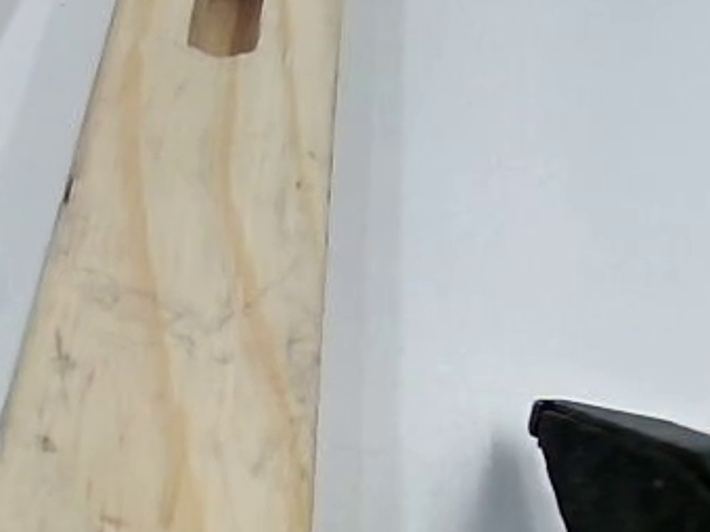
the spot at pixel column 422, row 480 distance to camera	10 centimetres.
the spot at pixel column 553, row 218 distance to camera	13 centimetres.
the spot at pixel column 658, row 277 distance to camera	13 centimetres.
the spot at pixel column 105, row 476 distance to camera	7 centimetres.
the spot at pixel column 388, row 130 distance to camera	14 centimetres.
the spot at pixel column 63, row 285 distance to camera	8 centimetres.
